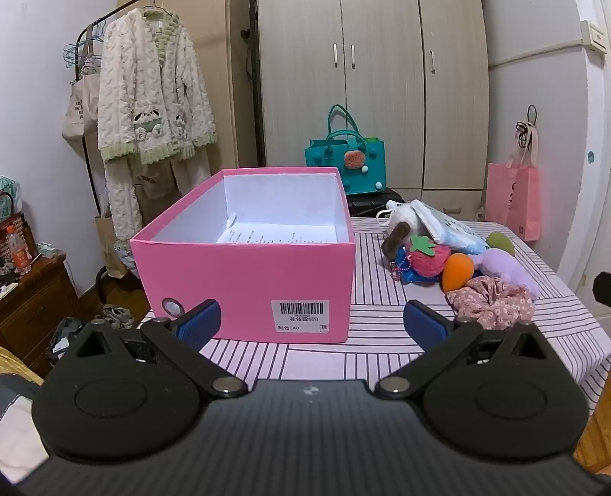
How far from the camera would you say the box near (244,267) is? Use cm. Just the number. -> 23
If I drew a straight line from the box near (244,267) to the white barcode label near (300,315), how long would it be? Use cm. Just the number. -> 7
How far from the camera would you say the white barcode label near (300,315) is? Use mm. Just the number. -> 246
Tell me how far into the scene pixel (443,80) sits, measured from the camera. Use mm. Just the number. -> 1029
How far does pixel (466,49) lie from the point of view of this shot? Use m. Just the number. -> 0.95
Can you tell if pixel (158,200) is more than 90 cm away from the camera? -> yes
